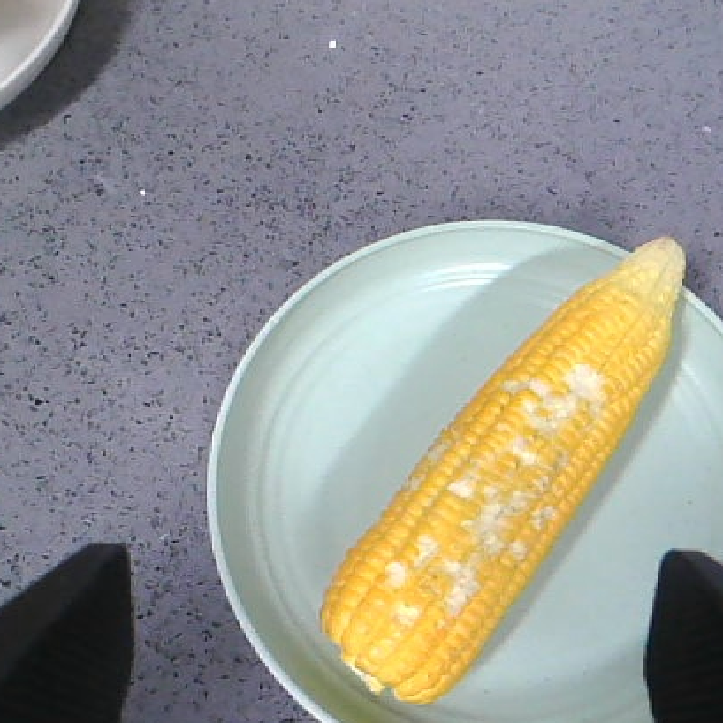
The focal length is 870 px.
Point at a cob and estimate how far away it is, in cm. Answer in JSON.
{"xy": [506, 483], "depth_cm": 25.7}
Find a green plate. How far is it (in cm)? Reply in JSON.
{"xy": [349, 388], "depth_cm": 31.7}
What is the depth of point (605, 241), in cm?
35.6
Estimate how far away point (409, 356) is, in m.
0.324
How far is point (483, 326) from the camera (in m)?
0.327
